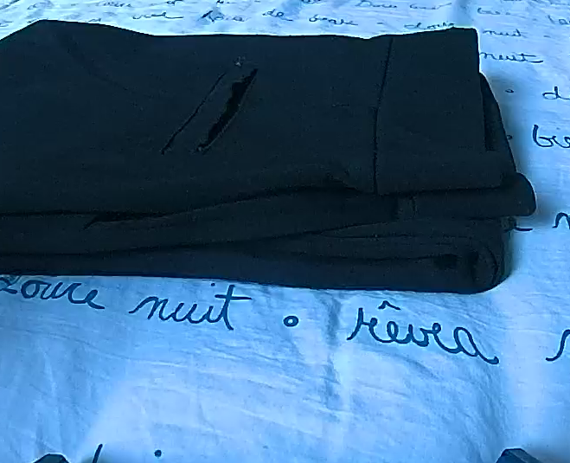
the depth at the surface at <57, 323>? Give it in centimetres. Roughly 19cm.
I want to know how far the surface at <16, 433> is from the camera. Give it in centimetres. The camera is 15cm from the surface at <16, 433>.
Need depth of the surface at <41, 421> from the camera. Give it in centimetres. The camera is 16cm from the surface at <41, 421>.
What's the depth to the surface at <70, 171>? Give it in centimetres. Close to 21cm.
Taking depth into account, what's the distance between the surface at <489, 118> and the surface at <22, 47>? Give it in centimetres. The distance is about 25cm.
Estimate depth: the surface at <489, 118>. Give it in centimetres. Maybe 25cm.
